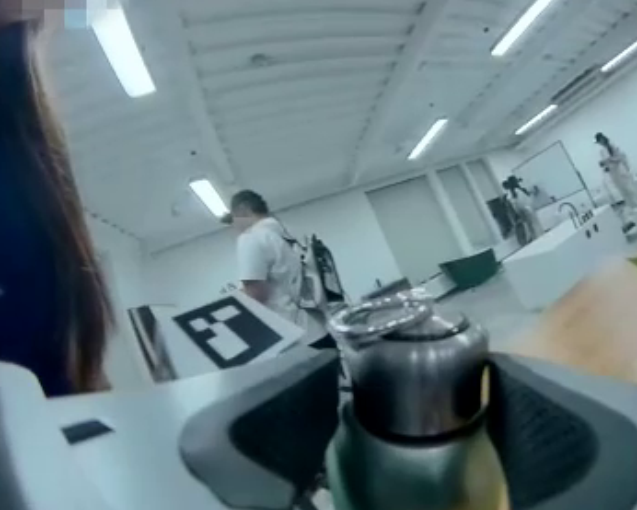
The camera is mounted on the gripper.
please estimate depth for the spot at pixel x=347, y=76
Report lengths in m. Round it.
2.3
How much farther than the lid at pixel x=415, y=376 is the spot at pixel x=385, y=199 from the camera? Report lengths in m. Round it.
4.5
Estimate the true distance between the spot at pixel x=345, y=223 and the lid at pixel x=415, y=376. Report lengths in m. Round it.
4.6
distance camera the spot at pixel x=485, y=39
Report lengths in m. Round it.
2.0
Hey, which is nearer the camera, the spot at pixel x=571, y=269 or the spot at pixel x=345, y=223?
spot at pixel x=571, y=269
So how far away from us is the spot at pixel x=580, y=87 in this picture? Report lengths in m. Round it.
2.8
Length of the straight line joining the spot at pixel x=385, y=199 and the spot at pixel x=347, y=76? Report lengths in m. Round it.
2.6
